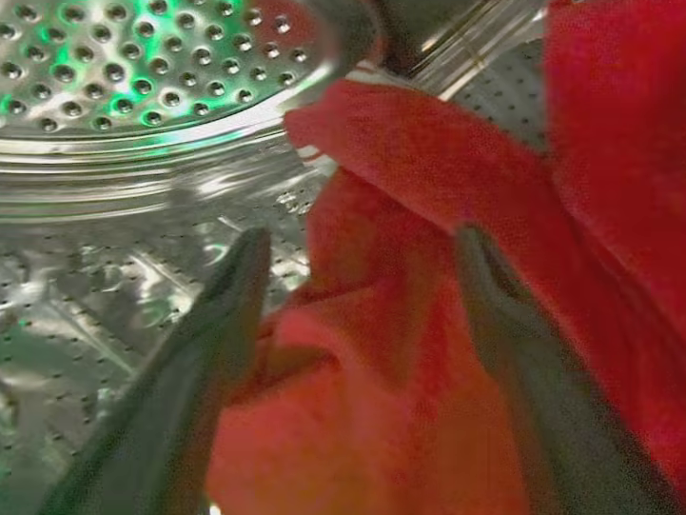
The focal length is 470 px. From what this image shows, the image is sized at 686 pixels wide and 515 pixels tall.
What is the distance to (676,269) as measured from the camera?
0.124 meters

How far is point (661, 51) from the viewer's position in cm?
14.2

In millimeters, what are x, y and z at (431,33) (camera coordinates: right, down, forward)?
(53, -135, 270)

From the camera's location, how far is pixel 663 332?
12.5 centimetres

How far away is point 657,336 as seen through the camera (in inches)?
4.99

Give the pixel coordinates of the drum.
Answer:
(6, 24)

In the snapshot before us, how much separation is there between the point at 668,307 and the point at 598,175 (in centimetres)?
4.8

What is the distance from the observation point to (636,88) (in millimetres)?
147

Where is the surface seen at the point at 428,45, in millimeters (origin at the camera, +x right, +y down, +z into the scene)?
(51, -128, 269)

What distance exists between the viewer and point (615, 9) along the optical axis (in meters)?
0.152

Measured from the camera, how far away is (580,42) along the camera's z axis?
16.1 centimetres

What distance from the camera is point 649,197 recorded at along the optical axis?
136mm
